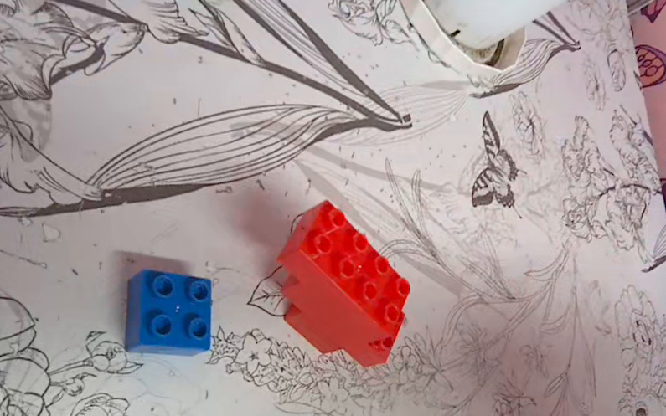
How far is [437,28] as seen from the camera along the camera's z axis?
44.7 centimetres

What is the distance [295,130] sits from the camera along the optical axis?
1.169ft

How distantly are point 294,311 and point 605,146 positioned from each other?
47.5 cm

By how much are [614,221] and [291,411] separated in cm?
45.6

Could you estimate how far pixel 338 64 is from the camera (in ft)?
1.30

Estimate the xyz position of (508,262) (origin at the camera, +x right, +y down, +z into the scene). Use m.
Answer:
(0.146, 0.043, 0.452)

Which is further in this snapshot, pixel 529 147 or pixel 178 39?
pixel 529 147

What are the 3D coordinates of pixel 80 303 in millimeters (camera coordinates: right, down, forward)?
(-107, 40, 251)

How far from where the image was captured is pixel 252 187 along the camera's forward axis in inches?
12.75

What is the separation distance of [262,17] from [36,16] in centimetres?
12.6

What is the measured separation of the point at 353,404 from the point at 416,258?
0.11m

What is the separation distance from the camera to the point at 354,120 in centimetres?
39.1

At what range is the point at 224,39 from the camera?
0.34 meters

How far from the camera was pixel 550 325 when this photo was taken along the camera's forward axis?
1.517 feet

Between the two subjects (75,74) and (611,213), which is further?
(611,213)

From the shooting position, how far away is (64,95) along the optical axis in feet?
0.92

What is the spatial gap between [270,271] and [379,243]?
0.284ft

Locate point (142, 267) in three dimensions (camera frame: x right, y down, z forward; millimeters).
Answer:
(-87, 28, 273)

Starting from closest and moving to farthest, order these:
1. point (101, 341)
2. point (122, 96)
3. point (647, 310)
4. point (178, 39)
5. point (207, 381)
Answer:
point (101, 341), point (207, 381), point (122, 96), point (178, 39), point (647, 310)

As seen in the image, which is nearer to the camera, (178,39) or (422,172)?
(178,39)

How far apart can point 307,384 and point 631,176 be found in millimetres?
525

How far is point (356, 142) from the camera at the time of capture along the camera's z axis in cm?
38.5

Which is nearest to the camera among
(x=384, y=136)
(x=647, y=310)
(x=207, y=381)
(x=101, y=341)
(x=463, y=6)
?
(x=101, y=341)
